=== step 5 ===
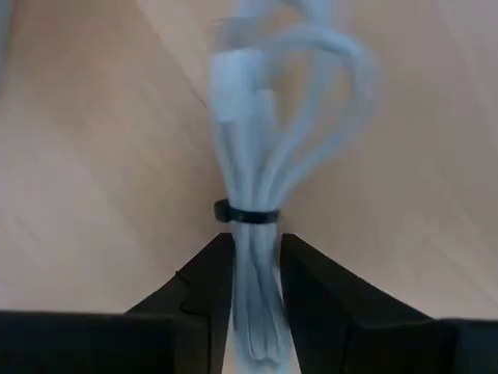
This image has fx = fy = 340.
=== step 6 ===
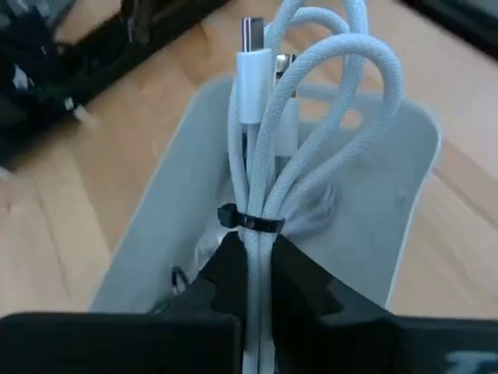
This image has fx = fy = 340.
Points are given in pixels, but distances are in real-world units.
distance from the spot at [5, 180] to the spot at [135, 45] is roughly nineteen centimetres
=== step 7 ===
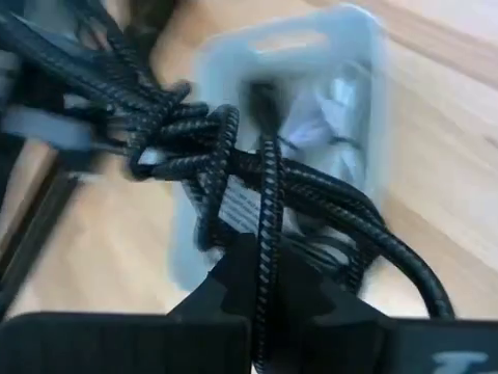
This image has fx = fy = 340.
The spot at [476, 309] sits twenty-two centimetres from the camera.
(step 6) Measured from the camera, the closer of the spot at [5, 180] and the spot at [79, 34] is the spot at [5, 180].
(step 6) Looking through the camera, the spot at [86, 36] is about thirty-four centimetres away.
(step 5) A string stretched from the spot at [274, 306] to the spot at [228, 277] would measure three centimetres.
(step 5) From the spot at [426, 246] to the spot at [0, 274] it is fourteen centimetres.
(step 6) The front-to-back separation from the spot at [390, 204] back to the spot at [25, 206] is nine centimetres.
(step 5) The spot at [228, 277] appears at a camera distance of eight centimetres.
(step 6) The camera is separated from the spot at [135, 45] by thirty-three centimetres.
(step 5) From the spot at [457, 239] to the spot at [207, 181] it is seven centimetres.
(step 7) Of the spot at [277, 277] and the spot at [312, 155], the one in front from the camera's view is the spot at [277, 277].
